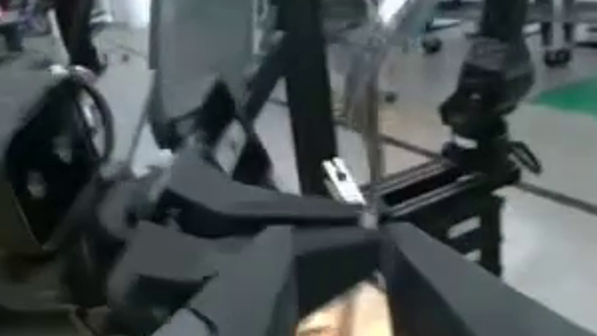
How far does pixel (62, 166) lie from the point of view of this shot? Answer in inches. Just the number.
8.6
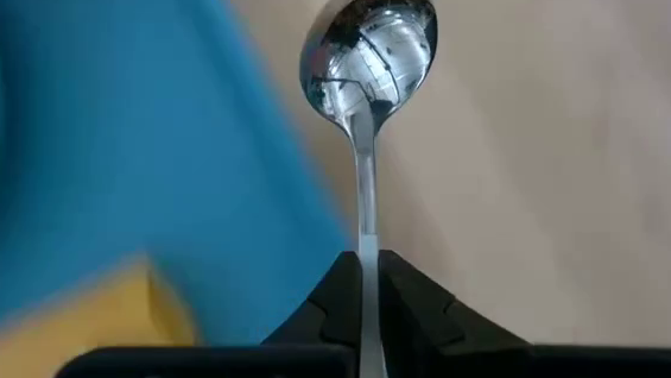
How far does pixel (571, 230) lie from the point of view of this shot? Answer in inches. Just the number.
7.5
